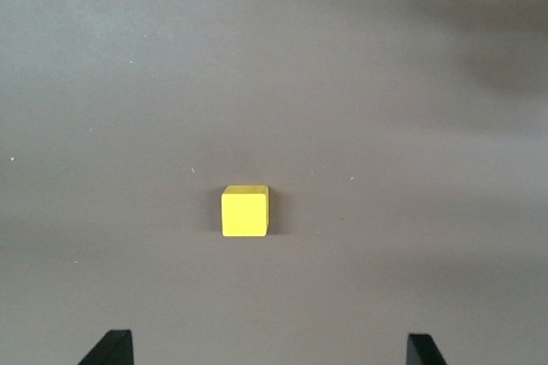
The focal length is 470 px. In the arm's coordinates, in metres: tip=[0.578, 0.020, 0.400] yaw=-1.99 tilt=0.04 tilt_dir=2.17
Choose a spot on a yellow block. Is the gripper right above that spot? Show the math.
Yellow block: pixel (245, 202)
Spot straight below the gripper: (300, 173)
Error right in the picture ≈ -0.061 m
Error up in the picture ≈ -0.025 m
Picture right, in the arm's axes = (cos(yaw), sin(yaw)) = (cos(-1.99), sin(-1.99)) = (-0.407, -0.913)
Picture up, in the arm's axes = (-sin(yaw), cos(yaw)) = (0.913, -0.407)
Move = error right × picture right + error up × picture up = -0.061 × (-0.407, -0.913) + (-0.025) × (0.913, -0.407) = (0.002, 0.066) m
Target = tip + move = (0.578, 0.020) + (0.002, 0.066) = (0.580, 0.086) m
Distance to move = √(0.002² + 0.066²) = 0.066 m
Lined up (within 0.02 m)? 0.066 ≥ 0.02, so no
